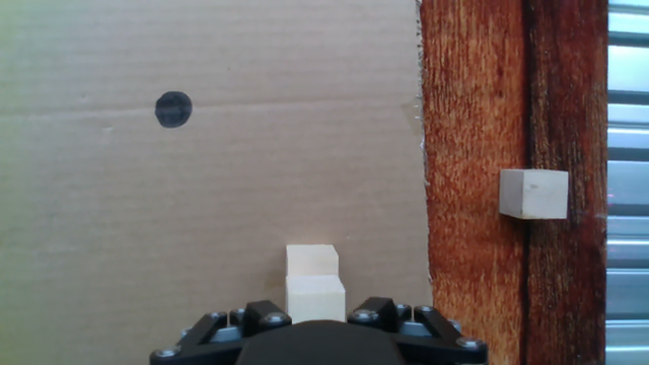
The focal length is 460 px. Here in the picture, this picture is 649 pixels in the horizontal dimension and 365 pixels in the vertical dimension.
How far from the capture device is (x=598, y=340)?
0.333 m

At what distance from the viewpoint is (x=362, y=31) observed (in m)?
0.288

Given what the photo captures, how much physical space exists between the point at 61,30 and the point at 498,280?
31.9cm

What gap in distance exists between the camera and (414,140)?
0.298 m

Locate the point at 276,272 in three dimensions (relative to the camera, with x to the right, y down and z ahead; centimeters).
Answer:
(-3.3, 6.0, 29.2)

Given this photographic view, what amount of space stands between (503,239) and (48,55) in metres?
0.310

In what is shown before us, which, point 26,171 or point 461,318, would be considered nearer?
point 26,171

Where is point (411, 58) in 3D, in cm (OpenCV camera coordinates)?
(5.4, -7.7, 29.4)

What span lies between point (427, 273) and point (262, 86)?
163mm

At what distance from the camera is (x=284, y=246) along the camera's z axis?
29.1 centimetres

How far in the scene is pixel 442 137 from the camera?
1.007ft

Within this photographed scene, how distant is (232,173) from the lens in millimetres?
284

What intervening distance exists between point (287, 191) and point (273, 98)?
58mm

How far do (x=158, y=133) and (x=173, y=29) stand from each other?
0.204 feet

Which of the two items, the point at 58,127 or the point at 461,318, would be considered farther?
the point at 461,318

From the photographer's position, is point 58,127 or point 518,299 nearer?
point 58,127

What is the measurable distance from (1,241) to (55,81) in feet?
0.328

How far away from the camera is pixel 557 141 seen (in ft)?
1.037

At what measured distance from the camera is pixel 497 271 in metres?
0.318

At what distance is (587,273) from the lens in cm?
32.7

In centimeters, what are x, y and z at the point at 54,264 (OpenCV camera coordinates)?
(-16.4, 5.1, 27.6)
